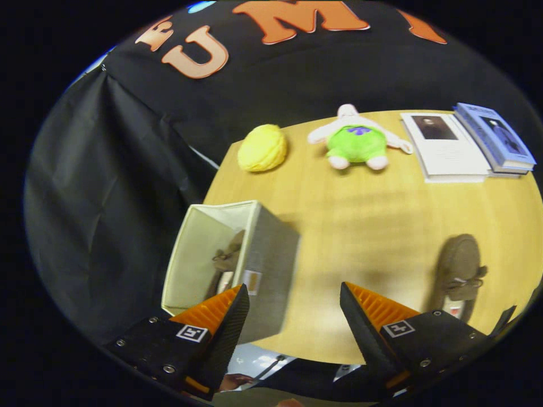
### Distance from camera to the spot at (x=242, y=212): does it exceed 70 cm?
No

### Out of the spot at (x=389, y=227) and the spot at (x=216, y=132), which one is the farther away?
The spot at (x=216, y=132)

### How far from the camera would you say the spot at (x=440, y=211) is, in centimetres?
25.3 cm

